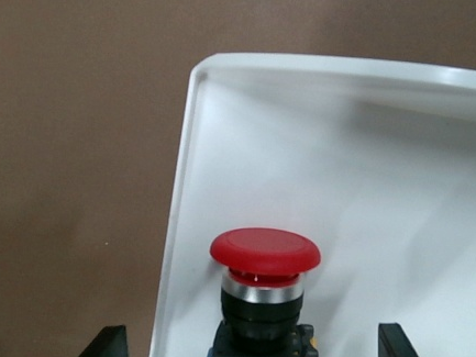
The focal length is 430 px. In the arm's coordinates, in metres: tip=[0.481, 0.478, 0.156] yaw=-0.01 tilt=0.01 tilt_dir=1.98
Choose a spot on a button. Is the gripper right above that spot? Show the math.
Button: at (259, 335)
Spot straight below the gripper: (253, 324)
Offset right in the image ≈ 0.003 m
Offset up in the image ≈ -0.005 m
Image right, in the arm's axes = (cos(yaw), sin(yaw)) = (cos(-0.01), sin(-0.01)) = (1.000, -0.010)
Image up, in the arm's axes = (-sin(yaw), cos(yaw)) = (0.010, 1.000)
Move = offset right × image right + offset up × image up = 0.003 × (1.000, -0.010) + (-0.005) × (0.010, 1.000) = (0.003, -0.005) m
New position = tip + move = (0.481, 0.478) + (0.003, -0.005) = (0.484, 0.473) m
Length of the move = √(0.003² + (-0.005)²) = 0.006 m
Lined up (within 0.02 m)? 0.006 < 0.02, so yes
